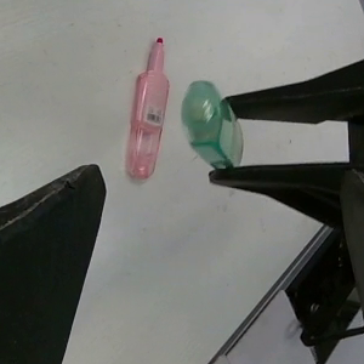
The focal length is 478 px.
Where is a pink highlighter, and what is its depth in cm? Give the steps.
Pixel: (146, 125)
Edges: (138, 179), (159, 37)
Size in pixels = √((159 - 138)² + (179 - 37)²) = 144 px
Actual size ≈ 11.9 cm
Depth = focal length · actual size / size in pixels = 478 · 11.9 / 144 = 39.5 cm
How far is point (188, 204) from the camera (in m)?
0.41
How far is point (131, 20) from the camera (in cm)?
38.7
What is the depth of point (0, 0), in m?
0.32
